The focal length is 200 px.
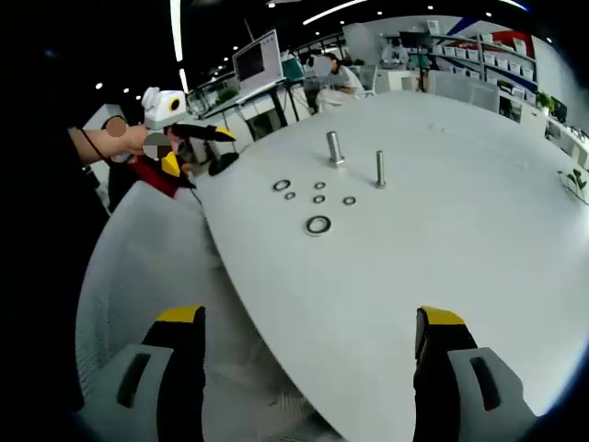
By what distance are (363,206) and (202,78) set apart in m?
4.419

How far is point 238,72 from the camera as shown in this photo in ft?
2.224

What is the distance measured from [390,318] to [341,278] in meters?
0.066

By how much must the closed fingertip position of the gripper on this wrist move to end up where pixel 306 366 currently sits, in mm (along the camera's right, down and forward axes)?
(0, 62, 12)

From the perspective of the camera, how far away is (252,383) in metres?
0.122

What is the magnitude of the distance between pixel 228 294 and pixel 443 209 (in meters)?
0.299

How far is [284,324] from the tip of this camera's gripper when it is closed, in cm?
6.4

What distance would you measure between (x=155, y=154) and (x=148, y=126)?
0.054m

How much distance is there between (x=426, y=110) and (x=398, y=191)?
530 millimetres

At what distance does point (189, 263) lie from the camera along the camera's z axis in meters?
0.261

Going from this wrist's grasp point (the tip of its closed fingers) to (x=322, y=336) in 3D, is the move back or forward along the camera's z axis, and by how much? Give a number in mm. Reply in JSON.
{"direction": "forward", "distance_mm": 30}

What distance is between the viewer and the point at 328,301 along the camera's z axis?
0.179 metres

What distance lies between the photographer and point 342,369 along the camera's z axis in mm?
128

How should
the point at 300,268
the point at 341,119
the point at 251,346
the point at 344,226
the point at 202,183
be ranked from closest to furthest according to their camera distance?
1. the point at 251,346
2. the point at 300,268
3. the point at 344,226
4. the point at 202,183
5. the point at 341,119

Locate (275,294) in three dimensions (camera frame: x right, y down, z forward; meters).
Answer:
(-0.029, 0.076, 0.201)

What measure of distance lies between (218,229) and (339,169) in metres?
0.239

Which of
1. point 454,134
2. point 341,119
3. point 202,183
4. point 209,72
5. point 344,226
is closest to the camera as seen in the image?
point 344,226

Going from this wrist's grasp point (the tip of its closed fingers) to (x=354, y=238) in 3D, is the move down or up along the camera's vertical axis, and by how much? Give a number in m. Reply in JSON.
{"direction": "up", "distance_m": 0.046}

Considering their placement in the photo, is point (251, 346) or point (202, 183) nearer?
point (251, 346)

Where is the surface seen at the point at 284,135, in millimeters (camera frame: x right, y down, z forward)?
(-55, -283, 579)

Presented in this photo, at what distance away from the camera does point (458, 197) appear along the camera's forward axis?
21.4 cm

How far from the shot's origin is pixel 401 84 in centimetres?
247.9

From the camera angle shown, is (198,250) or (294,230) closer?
(294,230)

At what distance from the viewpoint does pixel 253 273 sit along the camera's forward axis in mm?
229

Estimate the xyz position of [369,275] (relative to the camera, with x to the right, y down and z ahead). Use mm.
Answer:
(68, 52, 186)

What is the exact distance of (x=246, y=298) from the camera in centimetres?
20.7

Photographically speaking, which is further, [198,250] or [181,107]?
[198,250]
